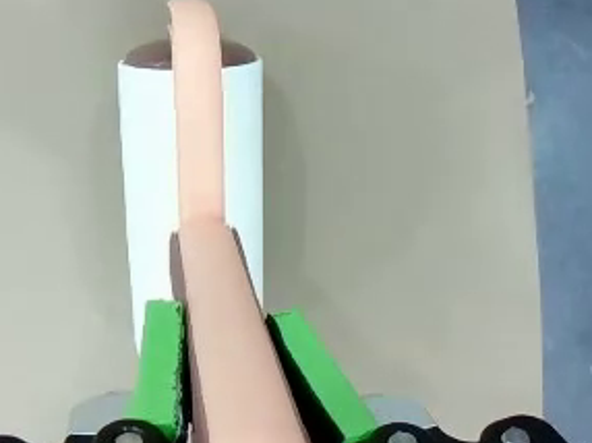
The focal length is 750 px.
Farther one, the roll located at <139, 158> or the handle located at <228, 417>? the roll
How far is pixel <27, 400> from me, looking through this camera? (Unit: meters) approximately 0.303 meters
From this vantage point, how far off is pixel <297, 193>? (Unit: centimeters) approximately 28.3 centimeters
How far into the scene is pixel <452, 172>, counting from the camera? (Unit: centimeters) approximately 28.7 centimeters
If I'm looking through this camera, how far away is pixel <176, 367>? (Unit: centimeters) approximately 12.3 centimeters
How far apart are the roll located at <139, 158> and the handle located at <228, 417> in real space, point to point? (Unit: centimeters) approximately 10.6 centimeters
